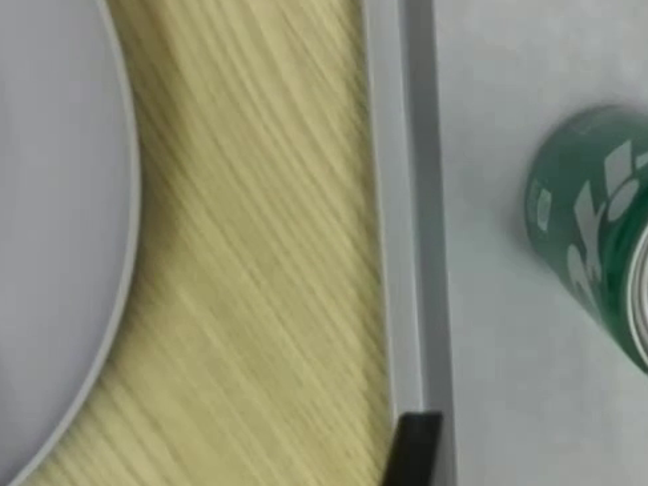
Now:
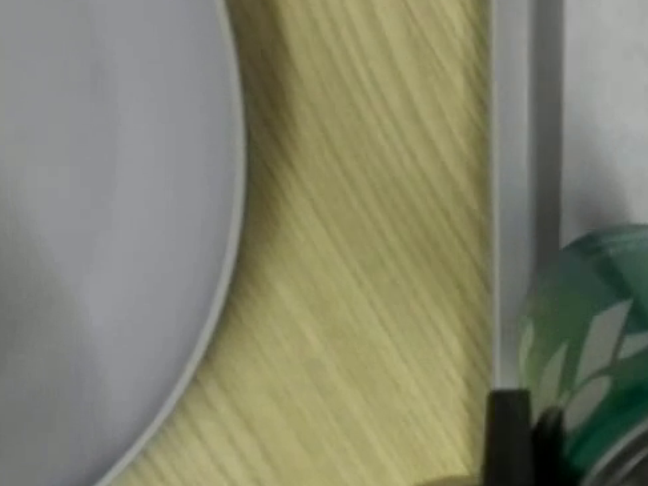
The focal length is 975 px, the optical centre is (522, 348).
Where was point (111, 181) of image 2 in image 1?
[10, 195]
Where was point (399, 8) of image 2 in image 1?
[280, 24]
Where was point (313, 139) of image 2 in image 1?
[205, 148]
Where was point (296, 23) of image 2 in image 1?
[183, 41]
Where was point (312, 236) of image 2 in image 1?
[208, 240]
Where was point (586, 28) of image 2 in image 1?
[455, 38]
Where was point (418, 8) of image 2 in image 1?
[298, 24]
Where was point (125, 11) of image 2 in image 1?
[18, 33]
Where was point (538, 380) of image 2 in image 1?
moved
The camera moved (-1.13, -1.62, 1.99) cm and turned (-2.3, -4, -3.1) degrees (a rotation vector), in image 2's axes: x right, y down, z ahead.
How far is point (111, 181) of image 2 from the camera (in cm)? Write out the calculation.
Same point in image 1: (10, 195)
Lens distortion: small
Without the rotation = (10, 195) rotated by (2.3, 4, 3.1) degrees = (100, 135)
Shift in y = 135 - 181 = -46 px
Pixels from centre = 135 - 348 = -213 px
Depth = (focal length * move down - pixels from centre * move ahead) / shift = (975 * (-1.62) - (-213) * 1.99) / (-46) = (-1579.5 - (-423.87)) / (-46) = -1155.63 / (-46) = 25.1 cm
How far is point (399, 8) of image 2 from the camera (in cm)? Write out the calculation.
Same point in image 1: (280, 24)
Lens distortion: small
Without the rotation = (280, 24) rotated by (2.3, 4, 3.1) degrees = (367, -26)
Shift in y = -26 - 8 = -34 px
Pixels from centre = -26 - 348 = -374 px
Depth = (focal length * move down - pixels from centre * move ahead) / shift = (975 * (-1.62) - (-374) * 1.99) / (-34) = (-1579.5 - (-744.26)) / (-34) = -835.24 / (-34) = 24.6 cm
